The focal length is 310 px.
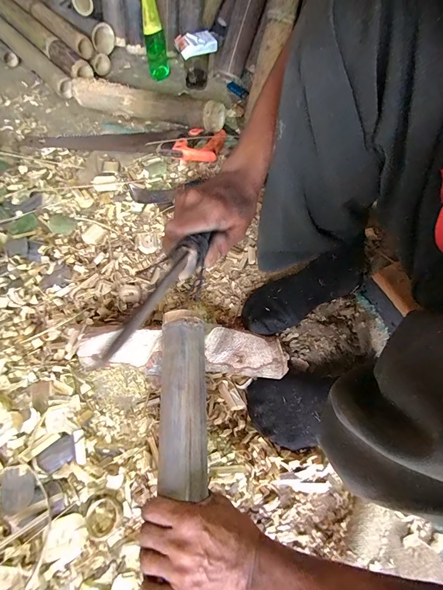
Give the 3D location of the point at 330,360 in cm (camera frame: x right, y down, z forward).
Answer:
(18.8, 11.2, 53.0)

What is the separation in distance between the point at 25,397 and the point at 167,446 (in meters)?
0.27

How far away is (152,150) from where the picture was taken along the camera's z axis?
29.28 inches

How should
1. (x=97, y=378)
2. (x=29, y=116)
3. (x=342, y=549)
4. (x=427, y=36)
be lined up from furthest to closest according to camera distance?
(x=29, y=116)
(x=97, y=378)
(x=342, y=549)
(x=427, y=36)

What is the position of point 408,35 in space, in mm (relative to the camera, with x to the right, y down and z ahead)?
(135, -188, 223)

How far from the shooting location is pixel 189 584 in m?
0.30

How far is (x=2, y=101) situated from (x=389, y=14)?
1.01m

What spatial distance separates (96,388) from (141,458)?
0.14 metres

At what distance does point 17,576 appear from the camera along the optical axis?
40.2 cm

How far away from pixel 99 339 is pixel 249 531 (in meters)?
0.33

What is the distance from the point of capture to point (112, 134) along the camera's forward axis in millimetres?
791

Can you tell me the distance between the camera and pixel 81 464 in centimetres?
45.8

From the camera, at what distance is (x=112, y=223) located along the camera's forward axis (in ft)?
2.17

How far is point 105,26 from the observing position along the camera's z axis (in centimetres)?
86.1

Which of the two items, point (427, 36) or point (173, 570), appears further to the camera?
point (173, 570)

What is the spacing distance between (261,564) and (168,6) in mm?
1170

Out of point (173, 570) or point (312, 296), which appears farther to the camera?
point (312, 296)

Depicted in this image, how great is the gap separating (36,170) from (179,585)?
81.6 cm

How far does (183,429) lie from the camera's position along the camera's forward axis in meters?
0.39

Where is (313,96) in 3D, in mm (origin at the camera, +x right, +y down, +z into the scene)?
(89, -192, 298)

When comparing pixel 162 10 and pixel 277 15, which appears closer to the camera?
pixel 277 15

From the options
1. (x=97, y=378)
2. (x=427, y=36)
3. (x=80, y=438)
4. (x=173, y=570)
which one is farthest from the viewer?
(x=97, y=378)

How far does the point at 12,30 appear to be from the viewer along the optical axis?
87.3 cm
